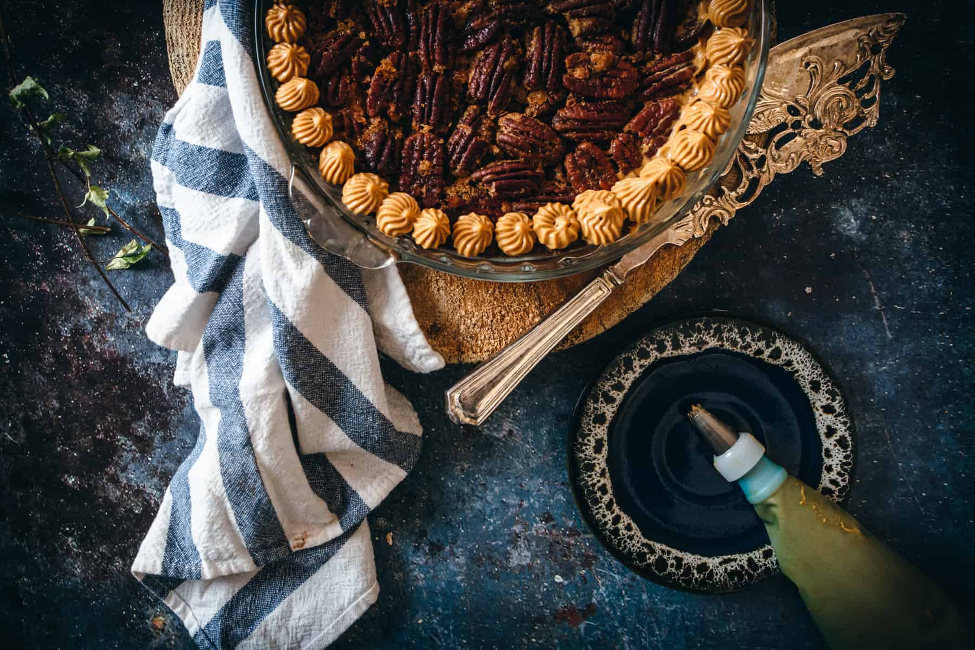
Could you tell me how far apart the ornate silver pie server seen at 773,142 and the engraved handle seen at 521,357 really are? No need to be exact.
Estimated: 0.16 metres.
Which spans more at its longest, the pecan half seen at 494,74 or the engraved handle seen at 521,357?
In real life, the engraved handle.
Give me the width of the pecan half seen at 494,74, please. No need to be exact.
It's about 0.02 metres across.
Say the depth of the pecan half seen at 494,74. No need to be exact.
About 0.31 metres from the camera.
